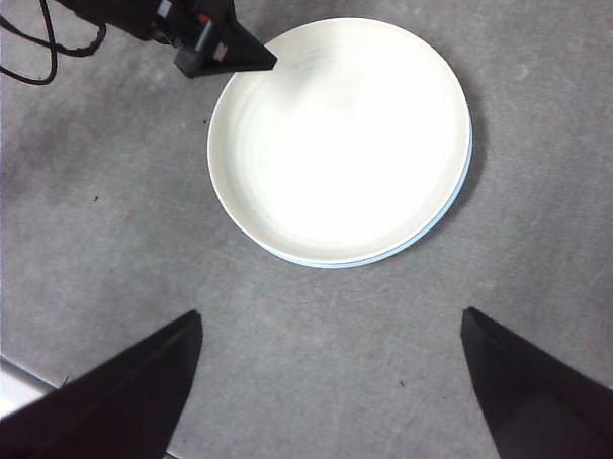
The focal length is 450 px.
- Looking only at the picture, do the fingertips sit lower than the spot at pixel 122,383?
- No.
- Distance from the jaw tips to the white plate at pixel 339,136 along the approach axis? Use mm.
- Around 272 mm forward.
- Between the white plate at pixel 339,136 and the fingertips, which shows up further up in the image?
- In the image, the white plate at pixel 339,136 appears further up.
